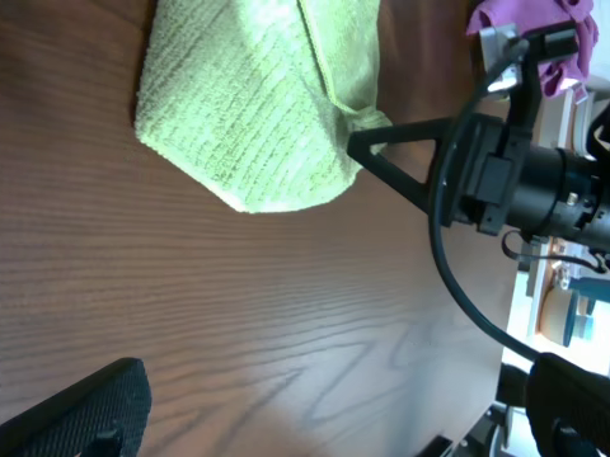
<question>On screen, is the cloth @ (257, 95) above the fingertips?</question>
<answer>yes</answer>
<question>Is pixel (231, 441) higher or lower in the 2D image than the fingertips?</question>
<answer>lower</answer>
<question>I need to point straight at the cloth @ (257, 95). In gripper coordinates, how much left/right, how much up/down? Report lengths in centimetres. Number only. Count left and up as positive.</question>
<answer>3.8, 4.0</answer>
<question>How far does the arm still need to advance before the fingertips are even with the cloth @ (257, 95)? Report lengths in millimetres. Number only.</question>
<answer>156</answer>
